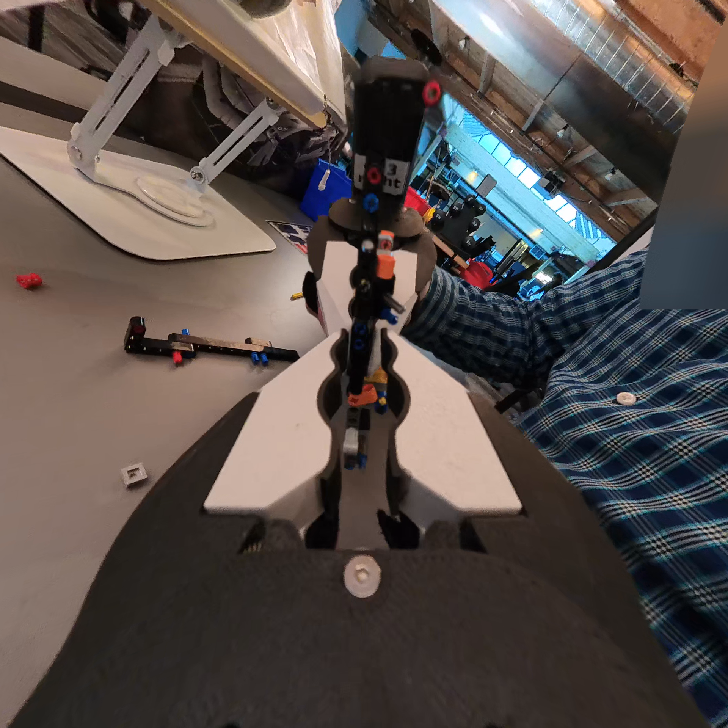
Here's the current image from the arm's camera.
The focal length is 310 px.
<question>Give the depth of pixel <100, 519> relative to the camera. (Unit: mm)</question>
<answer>Roughly 127 millimetres from the viewpoint.</answer>
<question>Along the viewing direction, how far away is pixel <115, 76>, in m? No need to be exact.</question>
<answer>Estimated at 0.23 metres.</answer>
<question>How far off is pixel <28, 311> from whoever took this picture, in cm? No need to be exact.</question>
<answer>Maybe 17 centimetres.</answer>
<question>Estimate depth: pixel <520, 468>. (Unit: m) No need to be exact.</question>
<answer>Approximately 0.07 metres.</answer>
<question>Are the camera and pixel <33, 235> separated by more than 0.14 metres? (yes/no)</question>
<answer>Yes</answer>
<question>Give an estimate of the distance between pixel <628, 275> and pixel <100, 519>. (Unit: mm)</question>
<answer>Approximately 477 millimetres.</answer>
